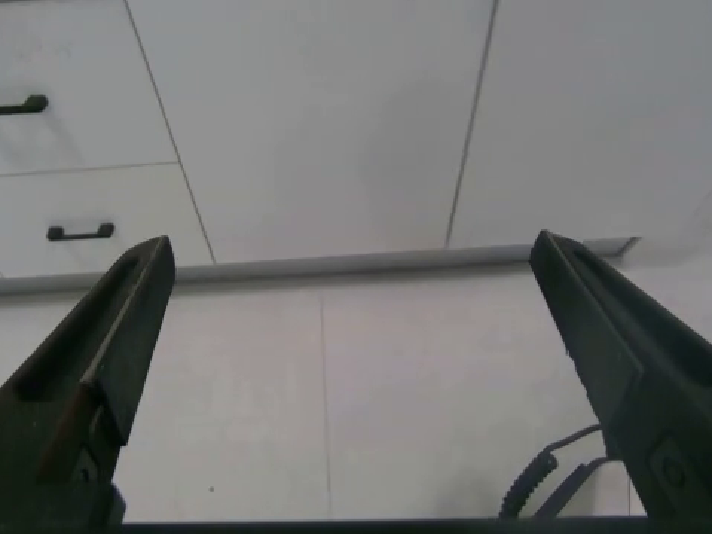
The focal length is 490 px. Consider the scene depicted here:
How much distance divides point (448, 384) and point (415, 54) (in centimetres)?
49.4

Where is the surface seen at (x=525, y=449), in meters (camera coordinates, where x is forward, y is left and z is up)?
(0.726, -0.247, -0.269)

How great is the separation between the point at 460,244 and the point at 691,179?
35.9cm

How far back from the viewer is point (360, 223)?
77.5 centimetres

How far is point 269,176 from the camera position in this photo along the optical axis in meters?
0.68

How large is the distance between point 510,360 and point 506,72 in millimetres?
454

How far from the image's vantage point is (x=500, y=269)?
0.95 meters

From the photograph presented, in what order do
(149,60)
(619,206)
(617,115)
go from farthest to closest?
(619,206)
(617,115)
(149,60)

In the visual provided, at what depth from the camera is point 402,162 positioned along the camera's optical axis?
69.2 centimetres

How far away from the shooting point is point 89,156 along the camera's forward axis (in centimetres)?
61.5

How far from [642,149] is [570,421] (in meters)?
0.41

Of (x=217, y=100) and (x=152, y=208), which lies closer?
(x=217, y=100)

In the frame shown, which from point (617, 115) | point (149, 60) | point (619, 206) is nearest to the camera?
point (149, 60)

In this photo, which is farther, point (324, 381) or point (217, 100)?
point (324, 381)

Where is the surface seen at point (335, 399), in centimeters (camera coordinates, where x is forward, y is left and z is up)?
(76.4, 3.5, -21.0)

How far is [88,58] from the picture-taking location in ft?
1.71

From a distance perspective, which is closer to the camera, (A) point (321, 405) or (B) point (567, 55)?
(B) point (567, 55)

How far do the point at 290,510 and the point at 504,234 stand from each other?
1.792 ft

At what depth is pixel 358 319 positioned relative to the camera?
2.836 feet

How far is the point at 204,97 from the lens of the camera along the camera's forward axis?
1.888 ft

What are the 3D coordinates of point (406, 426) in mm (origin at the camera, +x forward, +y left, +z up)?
(740, -74, -242)

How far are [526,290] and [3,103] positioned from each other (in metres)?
0.86

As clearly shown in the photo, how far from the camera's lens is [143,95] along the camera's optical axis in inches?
22.10
